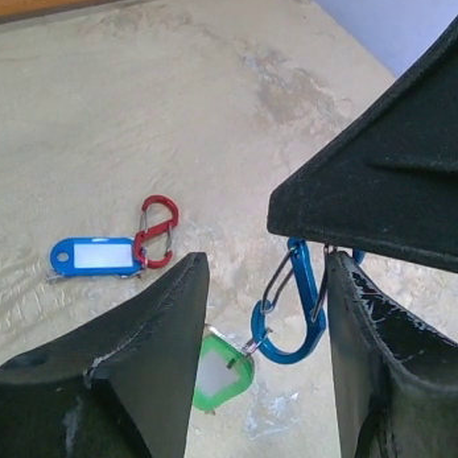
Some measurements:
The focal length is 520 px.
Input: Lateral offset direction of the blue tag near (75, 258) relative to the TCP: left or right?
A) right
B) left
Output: B
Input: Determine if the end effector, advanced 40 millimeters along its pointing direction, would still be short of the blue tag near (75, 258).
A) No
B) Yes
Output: B
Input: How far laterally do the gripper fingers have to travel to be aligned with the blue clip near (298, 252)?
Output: Right by 9 millimeters
